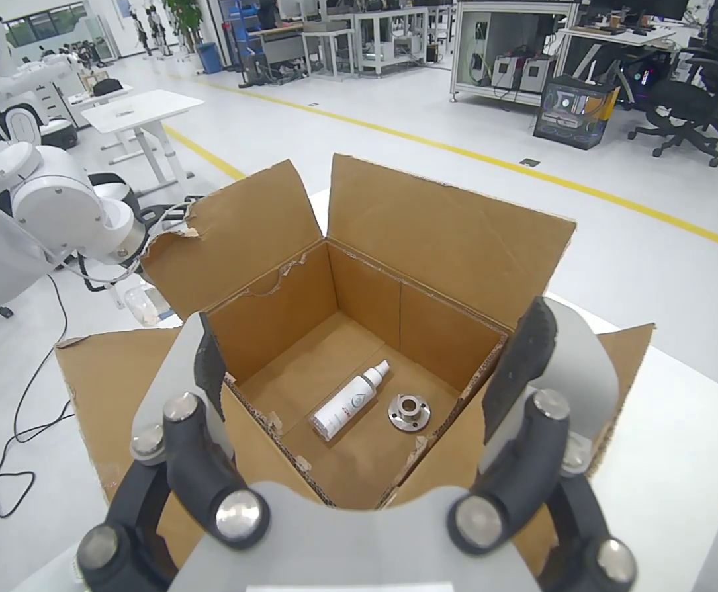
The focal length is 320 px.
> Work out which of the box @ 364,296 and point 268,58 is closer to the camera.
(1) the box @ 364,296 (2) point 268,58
(1) the box @ 364,296
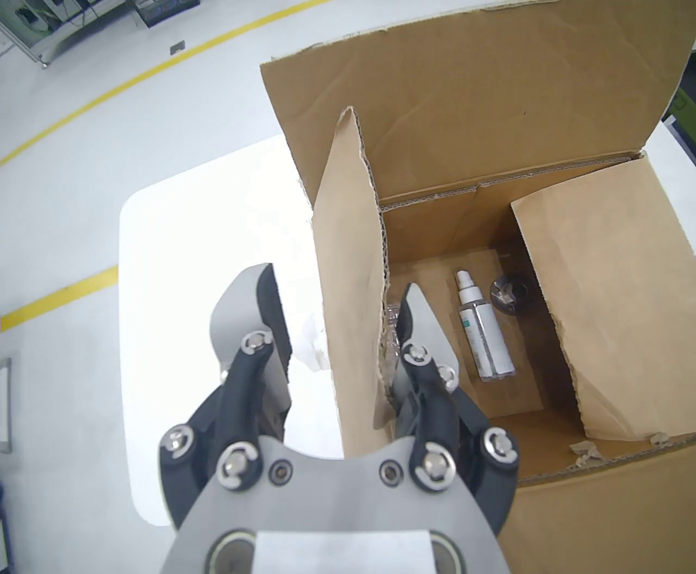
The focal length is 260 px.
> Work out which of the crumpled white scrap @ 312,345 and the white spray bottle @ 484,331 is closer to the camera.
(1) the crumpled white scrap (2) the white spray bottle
(2) the white spray bottle
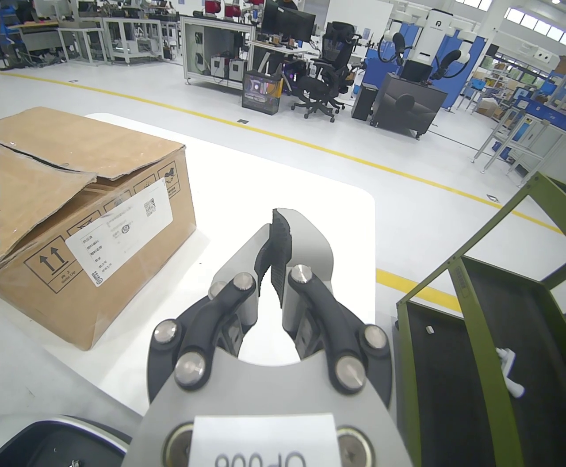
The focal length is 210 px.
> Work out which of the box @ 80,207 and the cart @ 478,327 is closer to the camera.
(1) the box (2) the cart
(1) the box
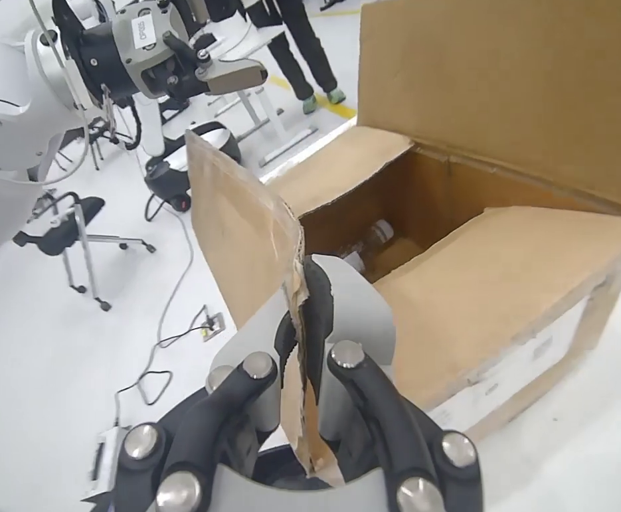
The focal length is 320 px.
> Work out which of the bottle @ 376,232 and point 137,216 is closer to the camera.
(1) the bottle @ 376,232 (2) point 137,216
(1) the bottle @ 376,232
